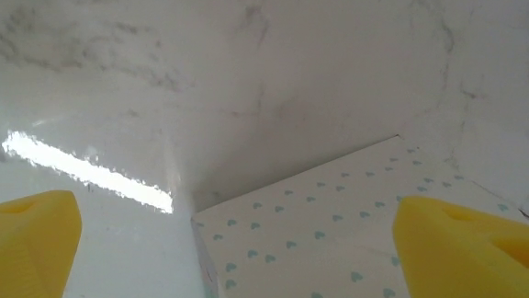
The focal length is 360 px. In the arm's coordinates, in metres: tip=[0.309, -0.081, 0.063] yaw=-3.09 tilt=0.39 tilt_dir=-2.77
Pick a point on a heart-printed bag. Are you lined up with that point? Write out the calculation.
Heart-printed bag: pixel (336, 240)
Where the gripper would land: (190, 129)
Offset right in the image ≈ 0.040 m
Offset up in the image ≈ -0.031 m
Image right, in the arm's axes = (cos(yaw), sin(yaw)) = (cos(-3.09), sin(-3.09)) = (-0.999, -0.052)
Image up, in the arm's axes = (-sin(yaw), cos(yaw)) = (0.052, -0.999)
Move = offset right × image right + offset up × image up = 0.040 × (-0.999, -0.052) + (-0.031) × (0.052, -0.999) = (-0.042, 0.029) m
Target = tip + move = (0.309, -0.081) + (-0.042, 0.029) = (0.267, -0.052) m
Distance to move = √((-0.042)² + 0.029²) = 0.051 m
Lined up (within 0.02 m)? 0.051 ≥ 0.02, so no
